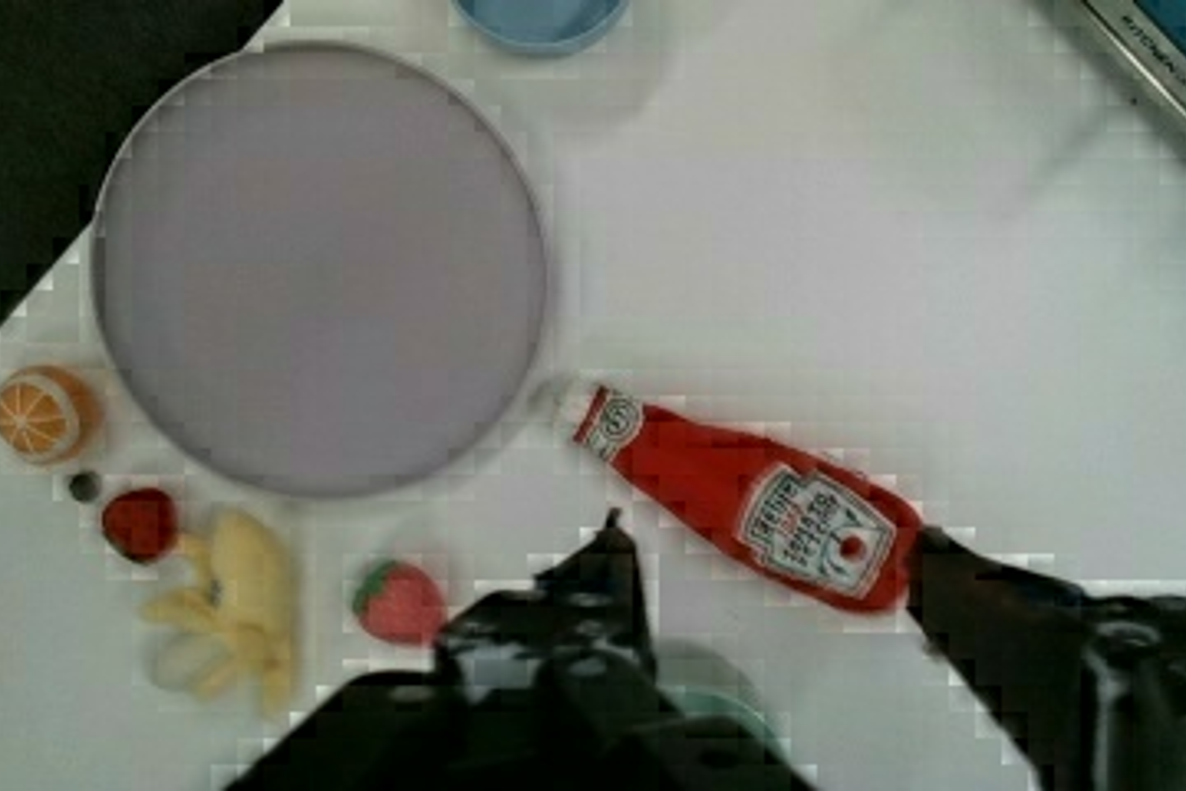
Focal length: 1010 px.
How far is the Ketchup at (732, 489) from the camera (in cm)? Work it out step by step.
Real size ≈ 6.0 cm
Edges: (712, 539), (756, 436)
Size in pixels = √((756 − 712)² + (539 − 436)²) = 112 px
Distance from the camera = focal length × real size / size in pixels = 1010 × 6.0 / 112 = 54.1 cm
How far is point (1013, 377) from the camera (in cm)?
57.7
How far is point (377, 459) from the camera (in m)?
0.569
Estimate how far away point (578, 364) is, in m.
0.575
